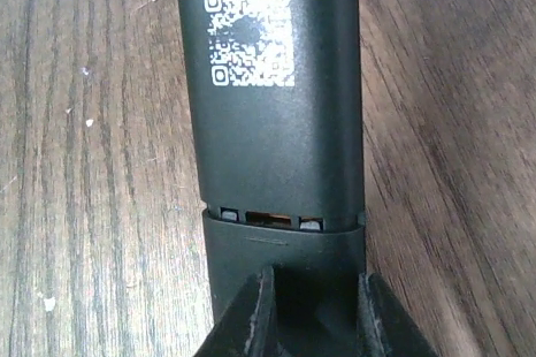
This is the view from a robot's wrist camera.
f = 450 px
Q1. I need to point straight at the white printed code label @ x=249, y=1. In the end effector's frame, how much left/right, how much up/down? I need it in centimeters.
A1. 1.7 cm to the left / 5.9 cm up

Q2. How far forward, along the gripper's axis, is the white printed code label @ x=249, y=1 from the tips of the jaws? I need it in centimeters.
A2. 1.4 cm

